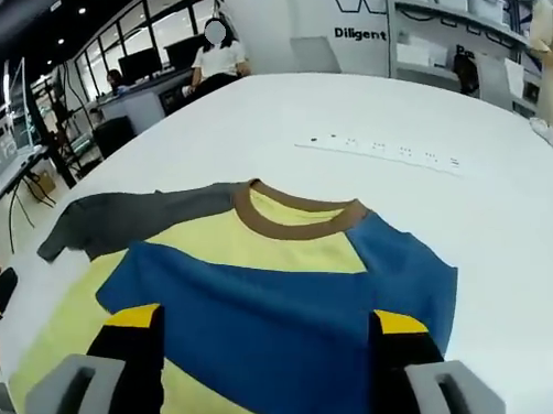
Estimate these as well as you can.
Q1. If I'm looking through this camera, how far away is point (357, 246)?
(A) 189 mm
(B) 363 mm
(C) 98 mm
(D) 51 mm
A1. A

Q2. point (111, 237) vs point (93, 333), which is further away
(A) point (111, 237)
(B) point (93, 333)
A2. A

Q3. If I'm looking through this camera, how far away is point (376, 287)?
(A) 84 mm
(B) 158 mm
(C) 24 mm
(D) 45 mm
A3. B

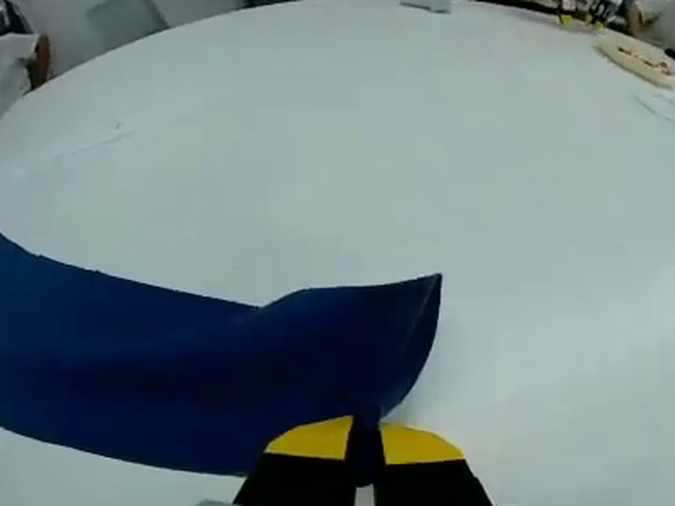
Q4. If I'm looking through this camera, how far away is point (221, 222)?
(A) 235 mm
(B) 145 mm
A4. A

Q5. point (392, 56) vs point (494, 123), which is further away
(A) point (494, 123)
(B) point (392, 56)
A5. B

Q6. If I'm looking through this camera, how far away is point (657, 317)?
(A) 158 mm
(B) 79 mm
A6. A

